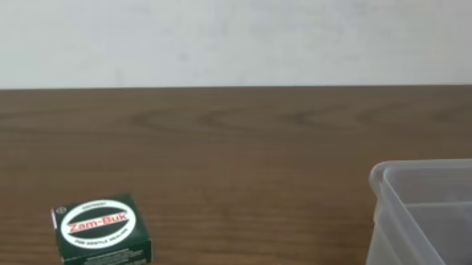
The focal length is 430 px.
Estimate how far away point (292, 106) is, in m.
0.572
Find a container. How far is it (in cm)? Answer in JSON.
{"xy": [463, 208], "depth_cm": 28.7}
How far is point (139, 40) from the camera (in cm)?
57.9
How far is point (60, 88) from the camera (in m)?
0.603
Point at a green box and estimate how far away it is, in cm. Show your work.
Location: (104, 239)
Endpoints: (59, 247), (145, 226)
Size in pixels = √((145 - 59)² + (247 - 226)²) = 89 px
Actual size ≈ 6.3 cm
Distance = focal length · actual size / size in pixels = 430 · 6.3 / 89 = 30.4 cm
